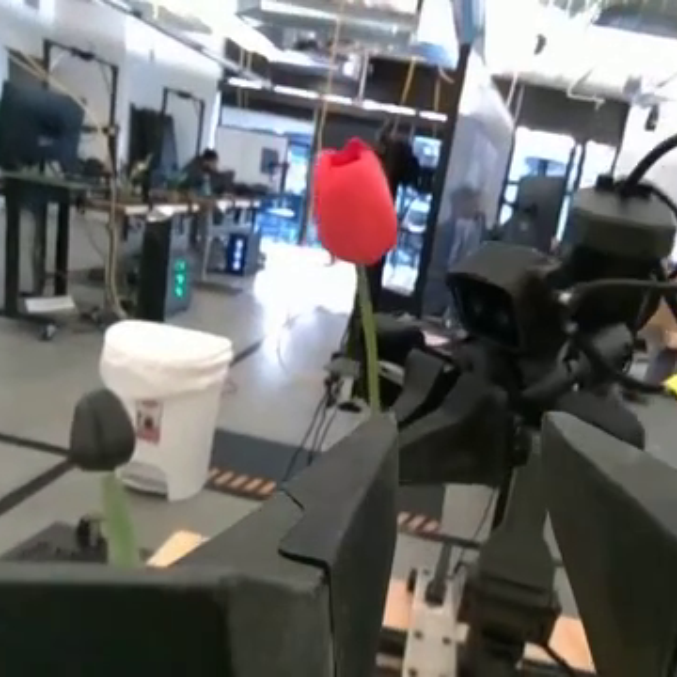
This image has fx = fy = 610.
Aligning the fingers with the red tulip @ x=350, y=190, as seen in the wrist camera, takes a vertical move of 1.2 inches up.
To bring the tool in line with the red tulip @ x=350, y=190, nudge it left.
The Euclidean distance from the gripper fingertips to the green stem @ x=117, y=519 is 11.3 inches.
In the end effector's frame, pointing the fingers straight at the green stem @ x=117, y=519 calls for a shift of 6.8 inches left and 5.7 inches down.
